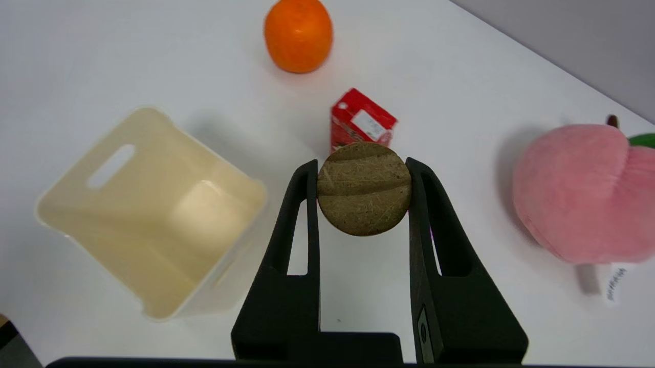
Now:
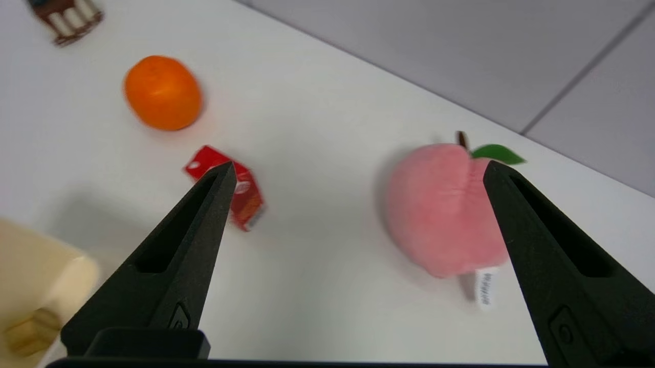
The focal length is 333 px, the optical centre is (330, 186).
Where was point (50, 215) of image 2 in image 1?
hidden
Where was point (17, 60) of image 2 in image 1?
out of view
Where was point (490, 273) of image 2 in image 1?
[625, 268]
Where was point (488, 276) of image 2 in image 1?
[622, 271]
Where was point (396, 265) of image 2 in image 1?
[510, 242]
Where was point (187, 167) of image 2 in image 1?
[335, 107]
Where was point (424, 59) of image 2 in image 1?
[576, 31]
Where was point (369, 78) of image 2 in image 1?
[500, 46]
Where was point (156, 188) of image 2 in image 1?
[278, 127]
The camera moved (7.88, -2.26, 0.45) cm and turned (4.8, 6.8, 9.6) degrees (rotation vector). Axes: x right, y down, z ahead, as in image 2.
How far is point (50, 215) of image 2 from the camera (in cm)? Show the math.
Same point in image 1: hidden, so can't triangulate
Estimated depth ≈ 33.5 cm
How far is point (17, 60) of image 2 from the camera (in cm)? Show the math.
Same point in image 1: out of view, so can't triangulate
Estimated depth ≈ 41.7 cm
